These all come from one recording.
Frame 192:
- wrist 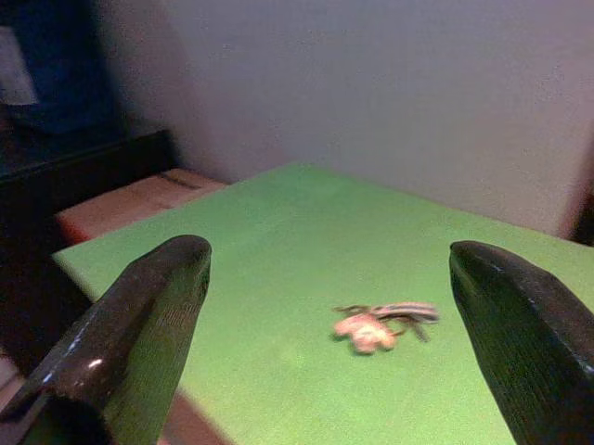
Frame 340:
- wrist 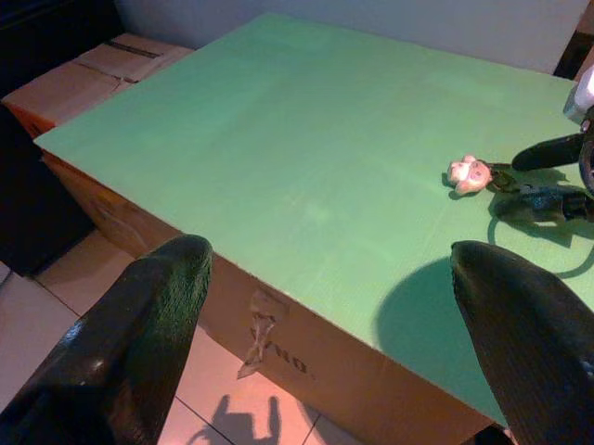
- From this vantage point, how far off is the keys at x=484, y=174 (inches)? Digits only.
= 13.8
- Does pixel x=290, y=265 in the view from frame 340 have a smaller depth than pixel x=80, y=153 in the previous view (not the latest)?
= yes
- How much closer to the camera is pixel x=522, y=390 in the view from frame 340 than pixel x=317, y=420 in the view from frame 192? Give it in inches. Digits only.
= 8.2
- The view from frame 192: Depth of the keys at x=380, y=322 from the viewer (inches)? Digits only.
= 14.2
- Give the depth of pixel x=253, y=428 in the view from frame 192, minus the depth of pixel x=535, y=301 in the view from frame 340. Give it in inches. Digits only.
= 8.2
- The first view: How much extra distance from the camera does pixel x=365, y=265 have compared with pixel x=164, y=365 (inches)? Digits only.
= 14.5
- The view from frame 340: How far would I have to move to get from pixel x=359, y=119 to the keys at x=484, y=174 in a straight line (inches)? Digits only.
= 6.4
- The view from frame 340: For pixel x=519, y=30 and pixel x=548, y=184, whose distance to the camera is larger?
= pixel x=519, y=30
